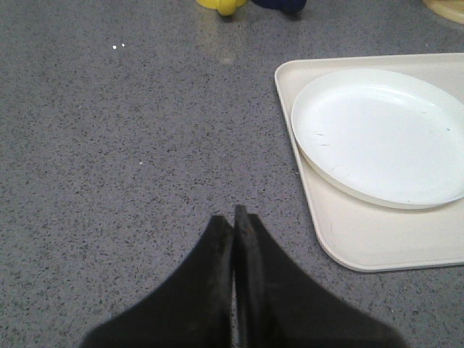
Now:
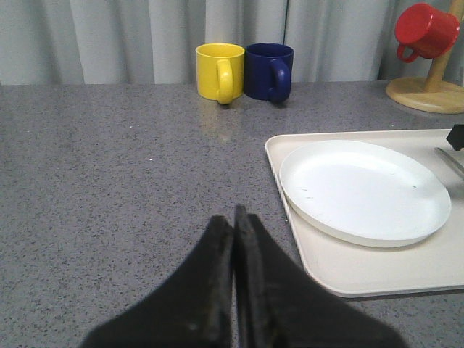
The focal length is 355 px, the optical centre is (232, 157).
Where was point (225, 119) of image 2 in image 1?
[227, 37]
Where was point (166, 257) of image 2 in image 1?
[160, 220]
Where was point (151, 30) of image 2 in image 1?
out of view
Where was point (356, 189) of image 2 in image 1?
[380, 133]
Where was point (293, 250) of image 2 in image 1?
[304, 211]
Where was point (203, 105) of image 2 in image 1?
[200, 17]
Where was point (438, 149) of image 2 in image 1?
out of view
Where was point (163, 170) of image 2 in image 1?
[154, 106]
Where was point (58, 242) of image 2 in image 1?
[36, 200]
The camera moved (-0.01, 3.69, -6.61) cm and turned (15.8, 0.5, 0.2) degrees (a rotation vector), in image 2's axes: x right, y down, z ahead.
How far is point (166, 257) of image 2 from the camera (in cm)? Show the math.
Match in image 1: (160, 220)
Lens distortion: small
Without the rotation = (160, 220) rotated by (-15.8, -0.5, -0.2) degrees = (150, 330)
Disparity in y = 330 - 257 = 73 px
Pixels from centre = 330 - 157 = 173 px
Depth = (focal length * move down - pixels from centre * move ahead) / disparity = (355 * 3.69 - 173 * (-6.61)) / 73 = (1309.95 - (-1143.53)) / 73 = 2453.48 / 73 = 33.6 cm
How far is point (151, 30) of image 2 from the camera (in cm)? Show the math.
Match in image 1: out of view, so can't triangulate
Depth ~ 65.3 cm
